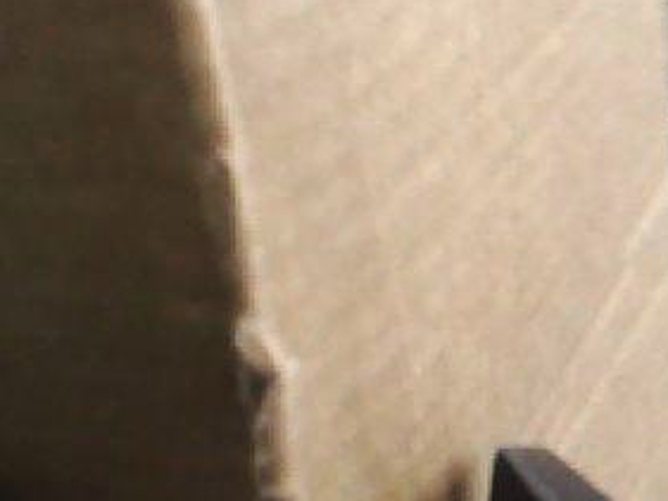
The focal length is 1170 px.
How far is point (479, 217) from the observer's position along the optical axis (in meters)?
0.133

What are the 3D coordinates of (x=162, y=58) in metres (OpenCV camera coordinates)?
(-0.012, -0.014, 0.084)

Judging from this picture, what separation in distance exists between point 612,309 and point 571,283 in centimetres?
2.1

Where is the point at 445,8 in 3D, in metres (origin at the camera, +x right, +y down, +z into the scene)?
(0.011, -0.025, 0.122)

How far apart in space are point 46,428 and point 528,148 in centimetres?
7.1

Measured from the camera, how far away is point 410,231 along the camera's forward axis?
0.116 meters

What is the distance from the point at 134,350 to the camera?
97 millimetres

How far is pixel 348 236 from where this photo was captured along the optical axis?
105mm

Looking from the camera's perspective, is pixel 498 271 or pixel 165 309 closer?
pixel 165 309

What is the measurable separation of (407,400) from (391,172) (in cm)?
2.3

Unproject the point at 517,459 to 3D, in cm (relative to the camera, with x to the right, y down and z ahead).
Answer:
(1.7, 2.0, 11.6)

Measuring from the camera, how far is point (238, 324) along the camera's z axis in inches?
3.60

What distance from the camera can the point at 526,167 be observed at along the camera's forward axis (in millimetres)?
146

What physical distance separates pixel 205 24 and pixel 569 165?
0.290 feet

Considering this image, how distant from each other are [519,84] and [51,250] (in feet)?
0.222

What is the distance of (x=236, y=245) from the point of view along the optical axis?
0.089 meters

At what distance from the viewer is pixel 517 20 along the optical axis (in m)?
0.141

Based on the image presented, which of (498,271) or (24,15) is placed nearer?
(24,15)

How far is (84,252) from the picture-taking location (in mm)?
95

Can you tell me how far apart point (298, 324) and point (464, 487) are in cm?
4.2
